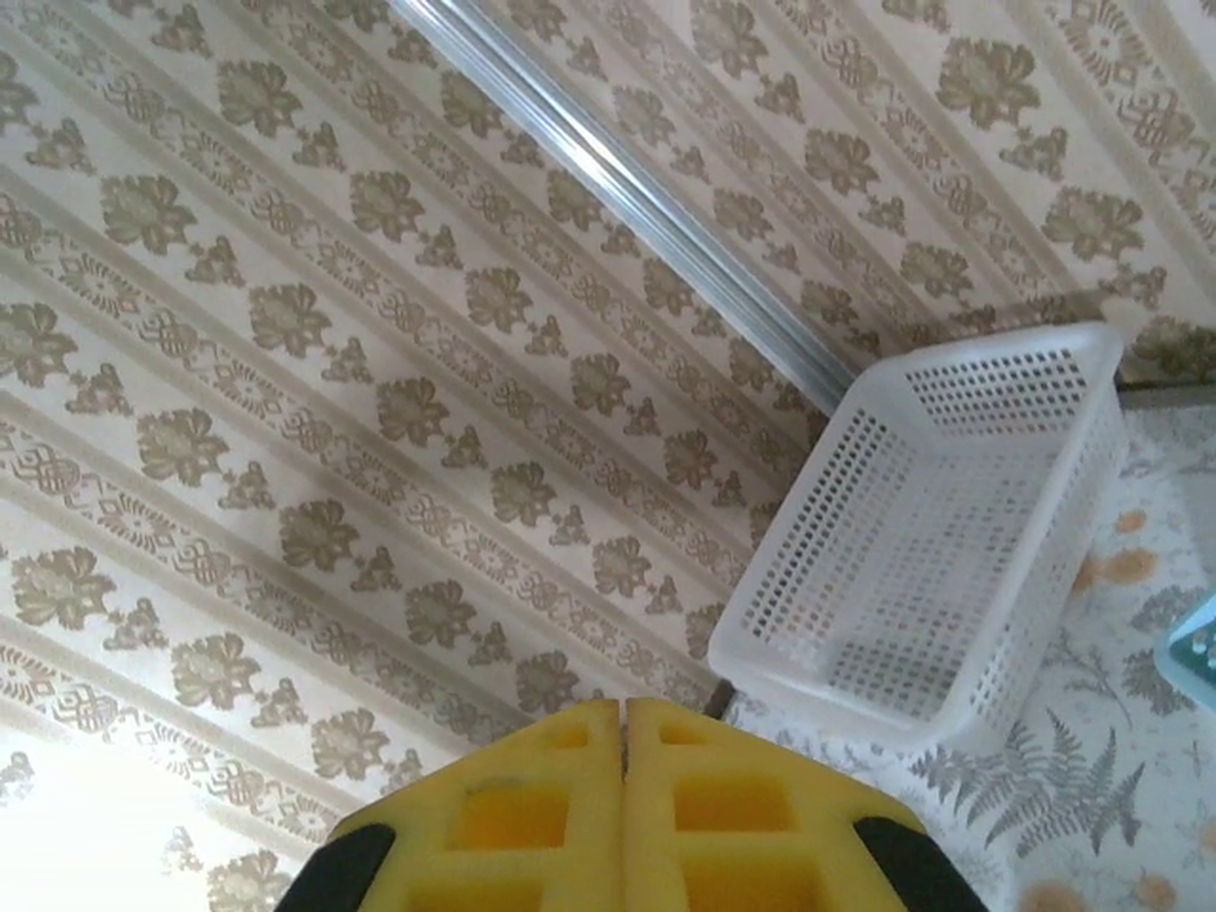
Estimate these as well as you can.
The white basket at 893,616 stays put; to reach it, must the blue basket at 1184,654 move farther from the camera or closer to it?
farther
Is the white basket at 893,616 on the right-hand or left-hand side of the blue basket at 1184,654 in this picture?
left
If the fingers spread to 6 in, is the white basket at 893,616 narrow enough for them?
no
